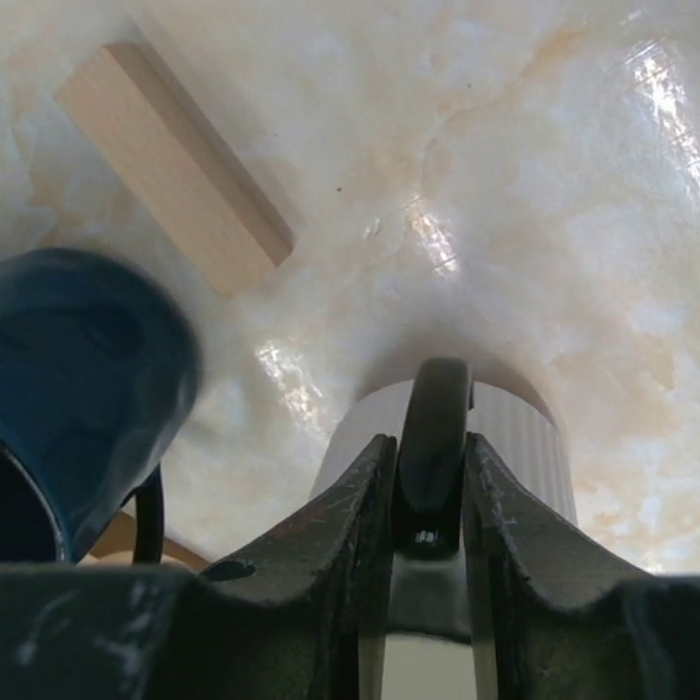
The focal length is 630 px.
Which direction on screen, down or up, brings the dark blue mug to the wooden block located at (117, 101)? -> up
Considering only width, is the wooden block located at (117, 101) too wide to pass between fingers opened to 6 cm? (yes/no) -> No.
